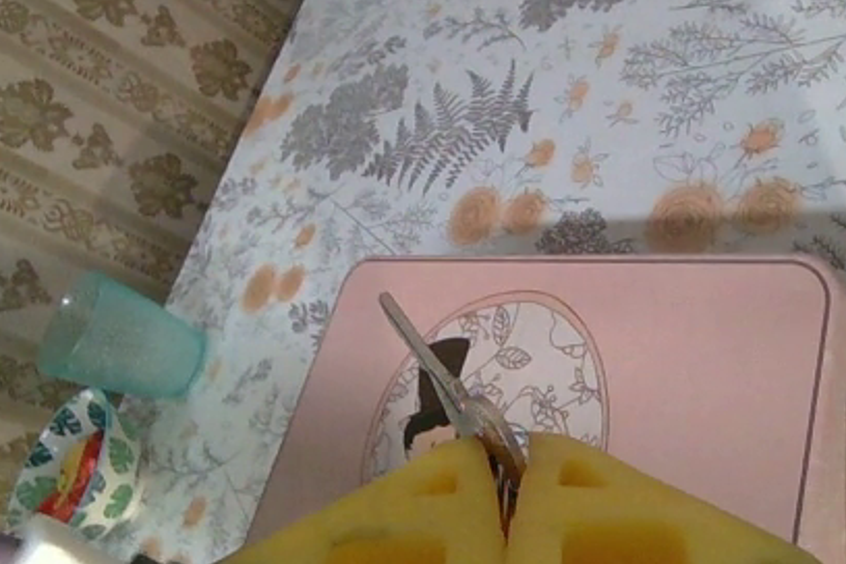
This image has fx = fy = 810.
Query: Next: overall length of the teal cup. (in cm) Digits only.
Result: 11.1
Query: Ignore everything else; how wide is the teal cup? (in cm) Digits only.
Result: 7.0
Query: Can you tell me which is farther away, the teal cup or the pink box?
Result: teal cup
